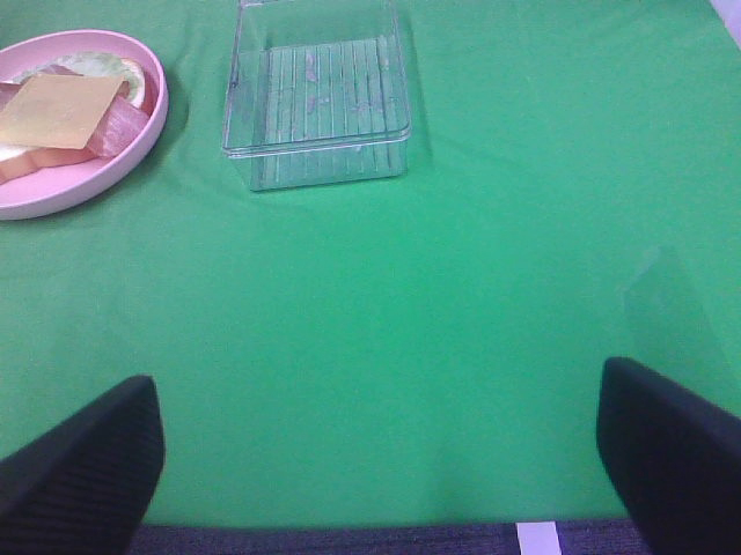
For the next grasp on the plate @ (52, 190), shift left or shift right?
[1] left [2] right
1
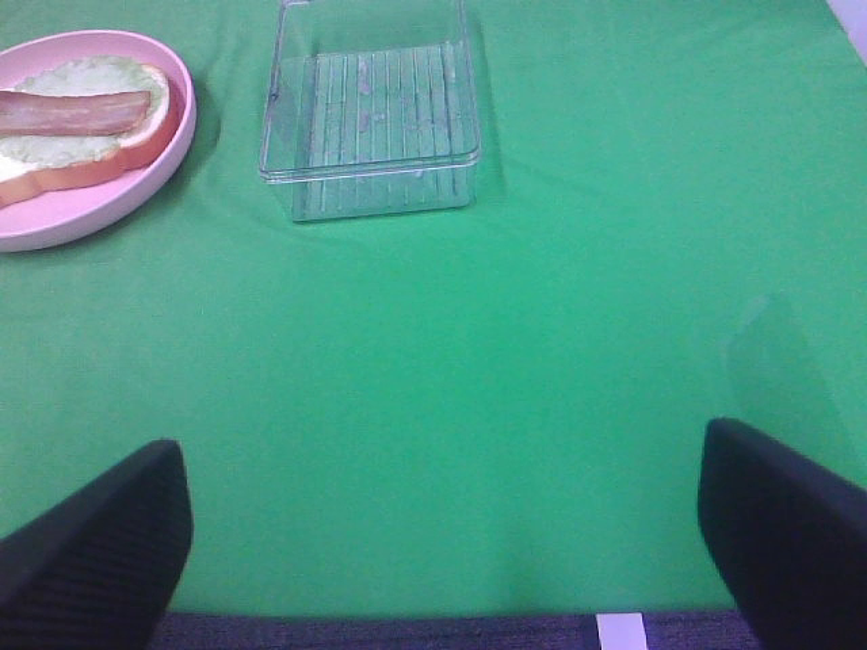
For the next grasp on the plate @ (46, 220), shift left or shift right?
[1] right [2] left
2
